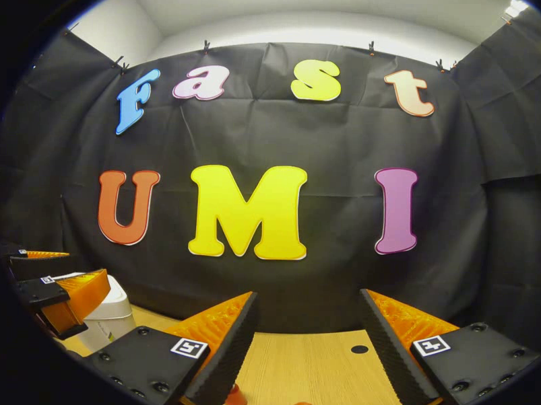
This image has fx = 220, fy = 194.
distance from camera to the spot at [153, 288] (m): 0.628
the spot at [418, 53] rearward offset from the spot at [260, 285] (m): 0.178
farther object (the spot at [340, 289] | the spot at [306, 120]): spot at [306, 120]
the spot at [215, 292] distance to camera (m): 0.613
the spot at [332, 303] z-depth (m): 0.590
the spot at [332, 303] → the spot at [260, 285] length (m): 0.234
